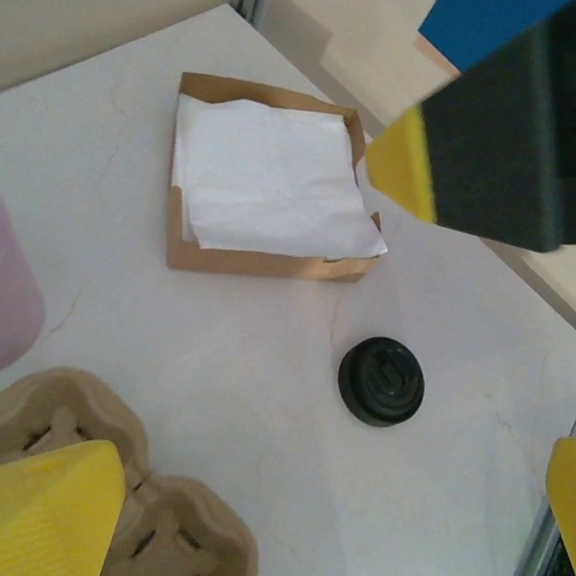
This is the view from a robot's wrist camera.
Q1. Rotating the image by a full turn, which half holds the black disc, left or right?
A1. right

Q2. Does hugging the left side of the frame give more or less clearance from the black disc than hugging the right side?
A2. more

